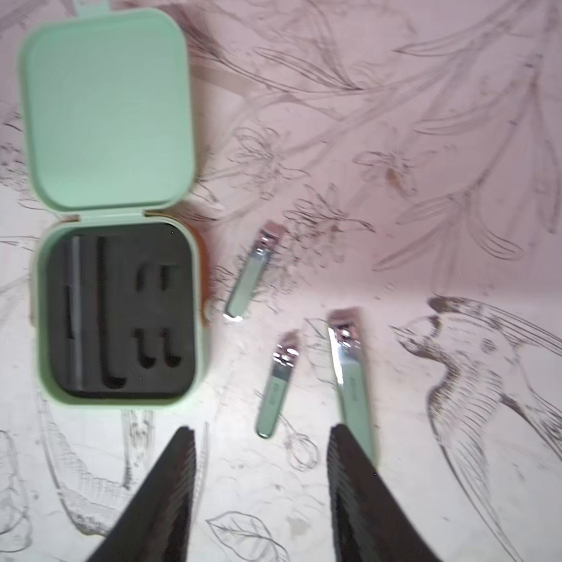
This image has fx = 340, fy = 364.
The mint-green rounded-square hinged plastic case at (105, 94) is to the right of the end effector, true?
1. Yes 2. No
2
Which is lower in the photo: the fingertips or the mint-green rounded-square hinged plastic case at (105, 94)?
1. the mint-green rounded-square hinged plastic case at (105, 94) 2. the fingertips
2
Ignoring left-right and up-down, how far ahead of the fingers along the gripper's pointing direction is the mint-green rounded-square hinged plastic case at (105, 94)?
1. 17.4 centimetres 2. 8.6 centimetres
1
